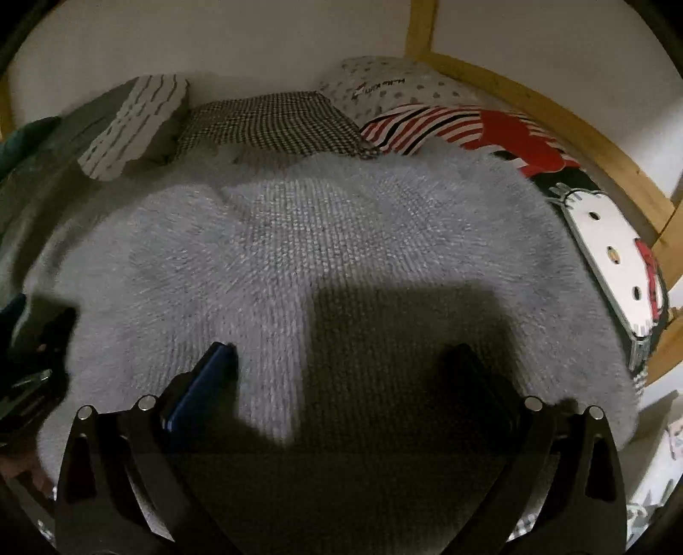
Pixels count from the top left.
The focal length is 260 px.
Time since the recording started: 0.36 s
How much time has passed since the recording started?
0.36 s
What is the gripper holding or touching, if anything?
The gripper's jaws seem to be at the grey knitted cloth, though it's hard to tell whether they have gripped it.
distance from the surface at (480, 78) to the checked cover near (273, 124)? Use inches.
26.0 in.
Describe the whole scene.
A large grey knitted cloth fills most of the view, with dark gripper fingers in front of it. Behind it are patterned fabrics, including a black-and-white check, red stripes and a white cartoon cat face. A light wooden frame and a pale wall are in the background.
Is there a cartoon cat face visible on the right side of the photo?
Yes, there is a white cartoon cat face with a red bow on the right.
